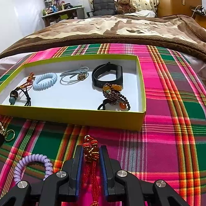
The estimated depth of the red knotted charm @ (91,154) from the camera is 117 mm.
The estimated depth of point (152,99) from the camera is 185 mm.
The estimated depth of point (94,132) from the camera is 151 mm.
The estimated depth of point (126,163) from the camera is 121 mm.
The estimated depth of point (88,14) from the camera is 1971 mm.
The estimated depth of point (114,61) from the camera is 244 mm.
